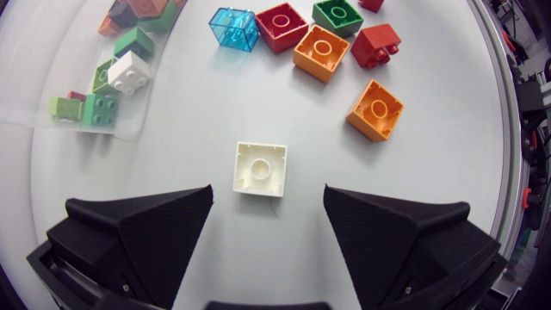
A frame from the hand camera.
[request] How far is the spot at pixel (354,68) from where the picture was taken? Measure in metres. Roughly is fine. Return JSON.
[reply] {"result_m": 0.14}
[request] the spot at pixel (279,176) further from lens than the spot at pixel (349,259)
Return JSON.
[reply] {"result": true}
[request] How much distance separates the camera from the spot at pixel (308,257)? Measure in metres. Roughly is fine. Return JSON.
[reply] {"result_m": 0.13}
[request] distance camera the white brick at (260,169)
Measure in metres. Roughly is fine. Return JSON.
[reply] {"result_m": 0.13}
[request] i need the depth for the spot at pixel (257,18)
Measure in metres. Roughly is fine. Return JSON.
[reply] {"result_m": 0.13}
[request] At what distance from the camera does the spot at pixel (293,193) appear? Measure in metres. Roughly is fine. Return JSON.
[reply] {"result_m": 0.14}
